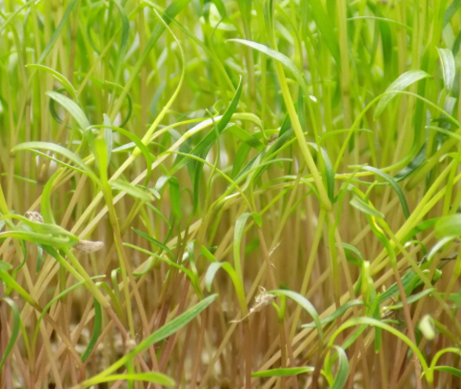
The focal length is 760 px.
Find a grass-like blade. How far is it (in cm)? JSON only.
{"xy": [156, 337], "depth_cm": 12.0}
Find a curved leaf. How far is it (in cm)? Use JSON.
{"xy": [283, 372], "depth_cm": 13.4}
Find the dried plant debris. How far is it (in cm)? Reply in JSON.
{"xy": [258, 303], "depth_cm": 13.1}
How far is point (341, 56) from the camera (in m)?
0.166
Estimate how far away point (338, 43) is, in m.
0.169
